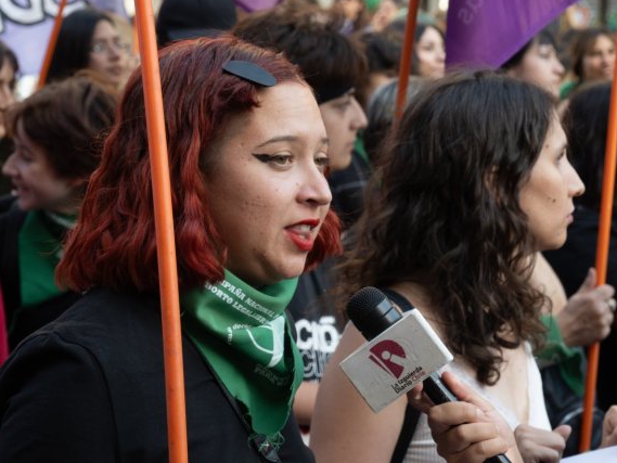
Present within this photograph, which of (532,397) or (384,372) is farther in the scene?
(532,397)

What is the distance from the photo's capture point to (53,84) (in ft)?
13.1

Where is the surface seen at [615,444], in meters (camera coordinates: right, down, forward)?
(0.75, 0.52, 2.81)

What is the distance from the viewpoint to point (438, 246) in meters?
2.67

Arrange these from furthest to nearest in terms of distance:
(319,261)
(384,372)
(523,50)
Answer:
1. (523,50)
2. (319,261)
3. (384,372)

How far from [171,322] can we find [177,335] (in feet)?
0.07

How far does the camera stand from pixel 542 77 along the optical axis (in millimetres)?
6280

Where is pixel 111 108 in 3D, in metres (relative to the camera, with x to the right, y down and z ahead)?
(-0.66, -0.41, 3.86)

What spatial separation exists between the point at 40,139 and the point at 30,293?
21.4 inches

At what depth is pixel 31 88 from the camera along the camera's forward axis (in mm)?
6984

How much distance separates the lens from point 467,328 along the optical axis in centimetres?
260

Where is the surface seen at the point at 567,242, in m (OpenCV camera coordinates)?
(0.94, 0.04, 4.18)

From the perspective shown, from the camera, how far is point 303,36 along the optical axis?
158 inches

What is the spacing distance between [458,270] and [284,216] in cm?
76

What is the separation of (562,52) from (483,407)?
7044mm

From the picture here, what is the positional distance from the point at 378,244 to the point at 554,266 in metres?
1.64

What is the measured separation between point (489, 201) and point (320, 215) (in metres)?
0.74

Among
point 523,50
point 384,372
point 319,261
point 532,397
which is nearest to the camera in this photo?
point 384,372

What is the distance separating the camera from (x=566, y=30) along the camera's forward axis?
37.4 feet

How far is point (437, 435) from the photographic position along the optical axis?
1.99m

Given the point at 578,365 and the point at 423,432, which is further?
the point at 578,365

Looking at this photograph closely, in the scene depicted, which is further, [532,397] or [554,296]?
[554,296]

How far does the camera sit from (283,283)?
2.07 meters
